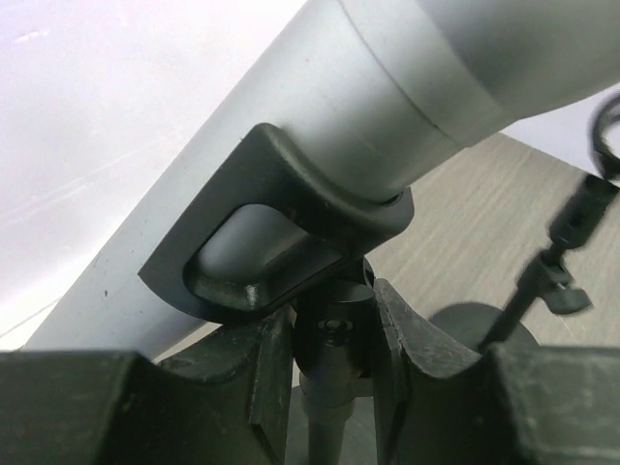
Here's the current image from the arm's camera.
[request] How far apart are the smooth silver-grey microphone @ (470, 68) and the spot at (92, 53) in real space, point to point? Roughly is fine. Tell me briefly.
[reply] Approximately 36 centimetres.
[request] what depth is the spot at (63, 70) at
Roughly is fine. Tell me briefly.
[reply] 33 centimetres, roughly.
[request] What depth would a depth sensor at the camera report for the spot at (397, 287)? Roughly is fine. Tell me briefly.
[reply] About 42 centimetres from the camera.
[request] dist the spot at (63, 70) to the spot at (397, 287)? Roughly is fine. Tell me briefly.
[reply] I get 34 centimetres.
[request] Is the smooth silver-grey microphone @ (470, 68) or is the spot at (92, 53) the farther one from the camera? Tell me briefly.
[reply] The spot at (92, 53) lies farther out.
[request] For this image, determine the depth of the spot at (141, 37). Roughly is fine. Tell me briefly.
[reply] Close to 36 centimetres.
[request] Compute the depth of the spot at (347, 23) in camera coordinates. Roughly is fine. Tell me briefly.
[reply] About 6 centimetres from the camera.
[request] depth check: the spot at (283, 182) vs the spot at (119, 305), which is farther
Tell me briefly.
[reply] The spot at (119, 305) is farther.
